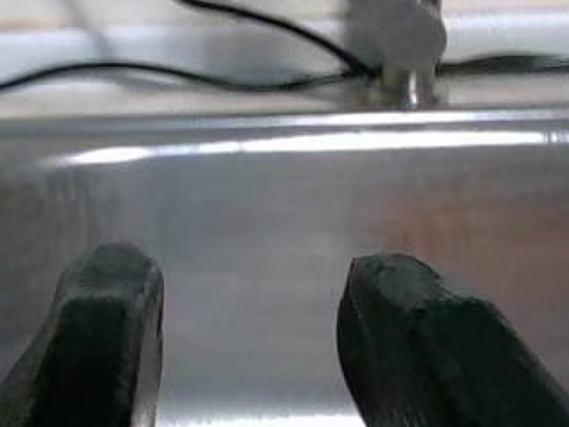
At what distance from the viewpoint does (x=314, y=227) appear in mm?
371

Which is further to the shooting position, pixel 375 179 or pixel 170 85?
pixel 170 85

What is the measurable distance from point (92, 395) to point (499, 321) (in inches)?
1.73

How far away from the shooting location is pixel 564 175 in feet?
1.228

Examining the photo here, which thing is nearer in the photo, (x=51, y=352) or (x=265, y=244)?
(x=51, y=352)

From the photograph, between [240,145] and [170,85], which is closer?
[240,145]

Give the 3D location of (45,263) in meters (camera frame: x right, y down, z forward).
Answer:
(-0.116, 0.024, 0.337)

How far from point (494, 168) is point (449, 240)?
4.2 cm

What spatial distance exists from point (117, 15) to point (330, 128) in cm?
16.8

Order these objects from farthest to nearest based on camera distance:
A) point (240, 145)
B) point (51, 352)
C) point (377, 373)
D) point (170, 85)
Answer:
point (170, 85) > point (240, 145) > point (377, 373) > point (51, 352)

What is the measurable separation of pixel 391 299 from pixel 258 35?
0.372 metres

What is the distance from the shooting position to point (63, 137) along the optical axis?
1.151ft

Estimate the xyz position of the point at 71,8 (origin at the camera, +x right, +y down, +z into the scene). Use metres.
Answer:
(-0.133, -0.128, 0.435)

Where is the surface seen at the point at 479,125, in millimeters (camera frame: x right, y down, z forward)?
(95, -44, 371)

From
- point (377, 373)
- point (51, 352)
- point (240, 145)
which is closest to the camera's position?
point (51, 352)

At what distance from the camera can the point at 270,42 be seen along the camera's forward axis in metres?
0.439

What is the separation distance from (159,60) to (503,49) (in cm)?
20.9

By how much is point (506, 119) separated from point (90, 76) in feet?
0.785

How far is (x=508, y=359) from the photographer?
0.241 ft

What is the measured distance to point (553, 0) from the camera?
1.514 feet

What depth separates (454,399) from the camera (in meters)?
0.069

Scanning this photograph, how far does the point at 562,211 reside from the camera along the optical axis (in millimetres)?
380

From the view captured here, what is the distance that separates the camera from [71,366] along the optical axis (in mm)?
68
